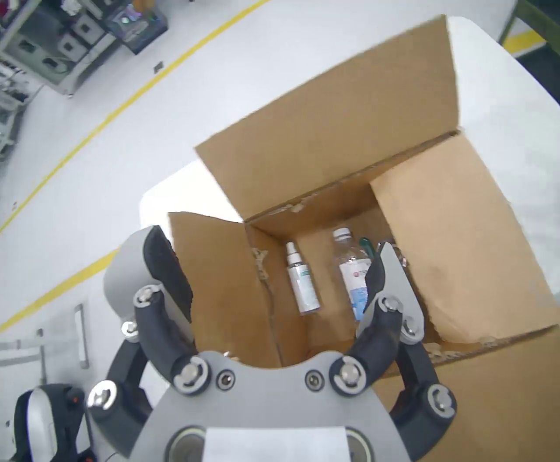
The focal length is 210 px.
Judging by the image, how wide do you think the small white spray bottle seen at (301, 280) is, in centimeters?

It measures about 4.1 centimeters.

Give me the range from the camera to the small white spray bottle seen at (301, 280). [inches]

About 15.8 inches.

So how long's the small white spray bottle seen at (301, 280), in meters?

I'd guess 0.140 meters.

